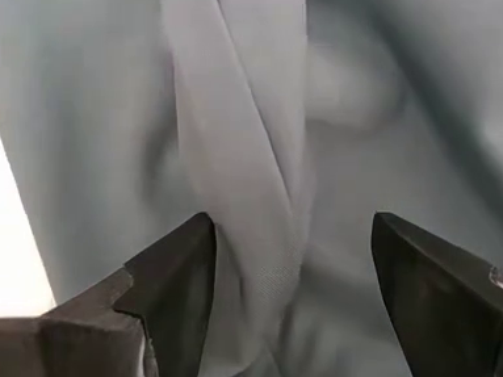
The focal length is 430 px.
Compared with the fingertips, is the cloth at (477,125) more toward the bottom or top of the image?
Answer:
top
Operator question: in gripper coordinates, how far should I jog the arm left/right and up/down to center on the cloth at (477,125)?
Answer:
right by 0.060 meters / up by 0.020 meters
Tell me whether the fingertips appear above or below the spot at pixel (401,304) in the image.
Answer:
above
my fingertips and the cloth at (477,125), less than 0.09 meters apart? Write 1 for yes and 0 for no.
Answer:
1
